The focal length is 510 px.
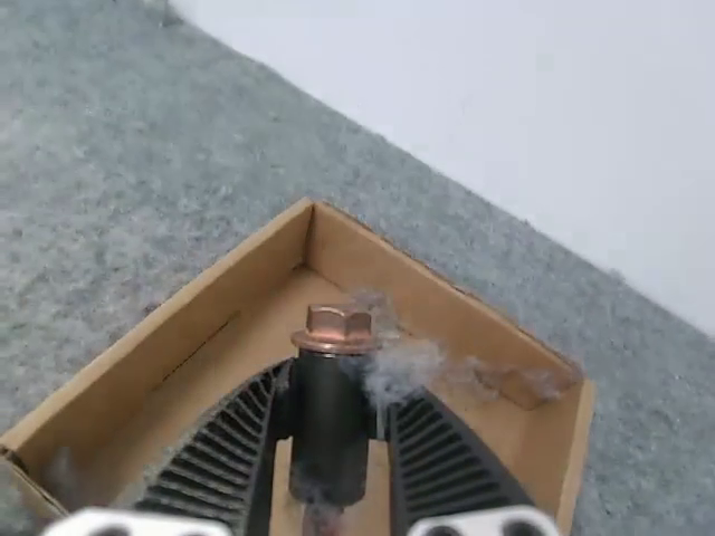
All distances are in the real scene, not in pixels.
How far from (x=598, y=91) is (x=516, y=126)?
0.056m

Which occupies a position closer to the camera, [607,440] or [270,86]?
[607,440]

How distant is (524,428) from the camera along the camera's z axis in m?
0.261

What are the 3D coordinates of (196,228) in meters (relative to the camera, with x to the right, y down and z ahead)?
(-0.092, -0.021, 0.298)

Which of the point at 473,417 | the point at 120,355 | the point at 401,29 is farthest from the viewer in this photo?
the point at 401,29

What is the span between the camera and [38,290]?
24.5 centimetres

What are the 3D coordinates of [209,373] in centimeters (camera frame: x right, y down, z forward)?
(-6.7, 5.1, 23.6)

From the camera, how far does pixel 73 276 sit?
255 mm

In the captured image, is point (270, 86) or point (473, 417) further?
point (270, 86)

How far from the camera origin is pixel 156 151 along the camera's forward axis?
330 millimetres

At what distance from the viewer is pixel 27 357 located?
22.2cm

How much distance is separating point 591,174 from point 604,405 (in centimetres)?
15.2

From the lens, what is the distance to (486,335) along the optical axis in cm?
25.4

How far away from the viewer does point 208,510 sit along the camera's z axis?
78 mm

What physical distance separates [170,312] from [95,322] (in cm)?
6.7

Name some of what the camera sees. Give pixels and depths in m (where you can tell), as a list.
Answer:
- open brown cardboard box (212, 334): 0.247 m
- copper hex-head bolt (336, 327)
- dark cylindrical metal sleeve (326, 446): 0.116 m

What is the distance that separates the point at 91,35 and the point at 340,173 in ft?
0.741

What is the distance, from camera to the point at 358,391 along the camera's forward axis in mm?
116
